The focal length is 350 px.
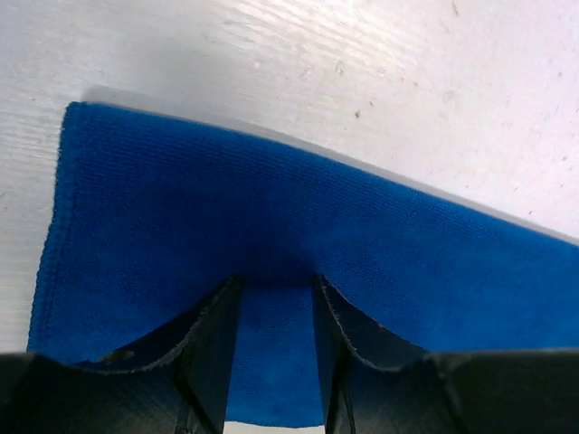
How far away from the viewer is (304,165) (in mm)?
129

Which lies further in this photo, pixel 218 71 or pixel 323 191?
pixel 323 191

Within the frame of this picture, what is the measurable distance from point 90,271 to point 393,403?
0.402 feet

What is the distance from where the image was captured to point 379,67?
0.125 metres

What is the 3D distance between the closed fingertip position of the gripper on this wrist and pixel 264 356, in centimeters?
5.3

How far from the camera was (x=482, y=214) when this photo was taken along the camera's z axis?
0.545 ft

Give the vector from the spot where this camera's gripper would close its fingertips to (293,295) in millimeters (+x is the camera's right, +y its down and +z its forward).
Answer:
(7, 10, 13)

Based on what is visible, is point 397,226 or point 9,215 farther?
point 397,226

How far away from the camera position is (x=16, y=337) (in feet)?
0.438

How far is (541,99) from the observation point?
15.1cm

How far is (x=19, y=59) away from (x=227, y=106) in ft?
0.188

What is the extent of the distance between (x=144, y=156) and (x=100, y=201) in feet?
0.073

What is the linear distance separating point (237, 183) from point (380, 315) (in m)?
0.106

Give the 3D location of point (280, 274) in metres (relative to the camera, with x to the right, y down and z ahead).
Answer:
(-0.006, 0.024, 0.153)

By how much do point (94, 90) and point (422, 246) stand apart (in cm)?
14.4

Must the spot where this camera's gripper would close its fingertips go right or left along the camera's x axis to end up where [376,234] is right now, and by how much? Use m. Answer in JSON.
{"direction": "right", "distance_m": 0.044}

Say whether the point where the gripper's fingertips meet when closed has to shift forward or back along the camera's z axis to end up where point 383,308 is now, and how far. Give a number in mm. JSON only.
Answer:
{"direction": "forward", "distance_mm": 33}

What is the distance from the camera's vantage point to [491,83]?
140 millimetres

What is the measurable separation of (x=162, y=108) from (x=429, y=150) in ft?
0.342

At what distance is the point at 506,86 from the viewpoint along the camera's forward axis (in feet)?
0.468

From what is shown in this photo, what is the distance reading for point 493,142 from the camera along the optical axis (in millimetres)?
154

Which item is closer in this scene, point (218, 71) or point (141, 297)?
point (218, 71)

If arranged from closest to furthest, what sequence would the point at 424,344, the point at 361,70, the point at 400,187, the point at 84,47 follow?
1. the point at 84,47
2. the point at 361,70
3. the point at 400,187
4. the point at 424,344

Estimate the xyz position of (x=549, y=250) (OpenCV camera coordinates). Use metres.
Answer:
(0.141, 0.017, 0.194)

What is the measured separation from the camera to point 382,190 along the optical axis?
0.471 ft

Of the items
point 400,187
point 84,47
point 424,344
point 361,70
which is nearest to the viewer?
point 84,47

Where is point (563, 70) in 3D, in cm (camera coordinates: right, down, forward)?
(11.3, -6.3, 14.7)
